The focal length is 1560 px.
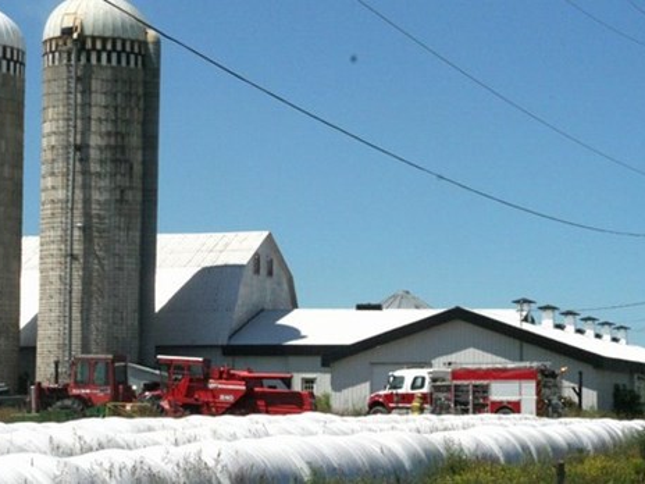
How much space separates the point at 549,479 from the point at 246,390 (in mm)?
24378

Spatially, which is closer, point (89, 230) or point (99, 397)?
point (99, 397)

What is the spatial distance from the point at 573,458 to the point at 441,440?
5.31 m

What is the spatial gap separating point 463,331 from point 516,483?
125ft

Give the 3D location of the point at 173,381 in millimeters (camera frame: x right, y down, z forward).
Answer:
(-4524, 4229, 47256)

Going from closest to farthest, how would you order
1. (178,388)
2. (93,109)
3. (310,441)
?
(310,441) < (178,388) < (93,109)

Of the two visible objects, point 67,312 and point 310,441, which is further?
point 67,312

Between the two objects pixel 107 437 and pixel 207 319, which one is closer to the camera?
pixel 107 437

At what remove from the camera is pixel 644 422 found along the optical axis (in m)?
38.6

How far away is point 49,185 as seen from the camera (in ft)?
203

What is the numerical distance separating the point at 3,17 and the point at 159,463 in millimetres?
49946

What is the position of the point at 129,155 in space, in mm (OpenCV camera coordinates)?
(-7583, -3422, 61467)

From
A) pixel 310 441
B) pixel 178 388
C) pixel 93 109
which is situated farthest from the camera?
pixel 93 109

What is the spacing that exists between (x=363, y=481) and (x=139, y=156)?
4409 centimetres

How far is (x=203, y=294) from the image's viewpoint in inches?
2601

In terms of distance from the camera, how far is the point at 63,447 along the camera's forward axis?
2145cm

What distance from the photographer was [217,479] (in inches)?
663

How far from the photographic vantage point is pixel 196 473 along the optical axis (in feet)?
54.2

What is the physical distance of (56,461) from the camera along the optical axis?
50.1 ft

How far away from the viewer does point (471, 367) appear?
5210 cm

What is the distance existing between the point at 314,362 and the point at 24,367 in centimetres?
1246

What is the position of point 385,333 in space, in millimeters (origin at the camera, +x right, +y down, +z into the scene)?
(2411, 3472, 59631)

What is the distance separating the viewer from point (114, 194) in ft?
201
